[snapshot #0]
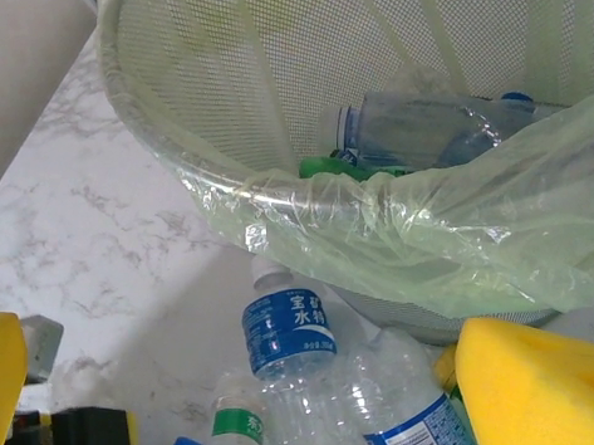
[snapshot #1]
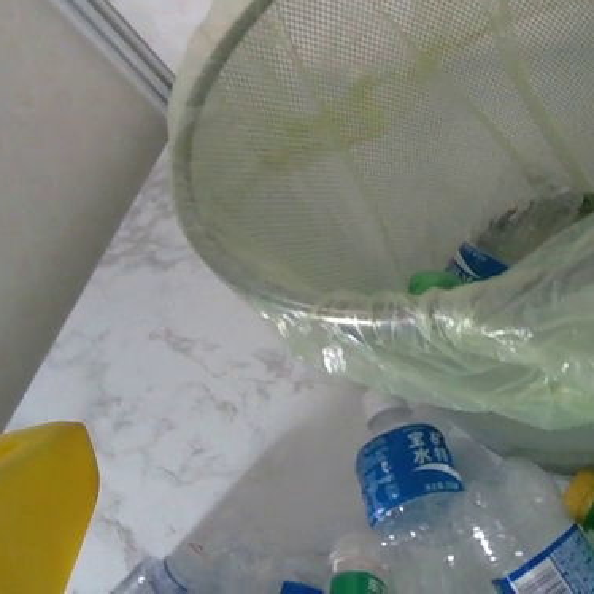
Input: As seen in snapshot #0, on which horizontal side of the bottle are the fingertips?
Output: left
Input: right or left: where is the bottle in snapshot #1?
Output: right
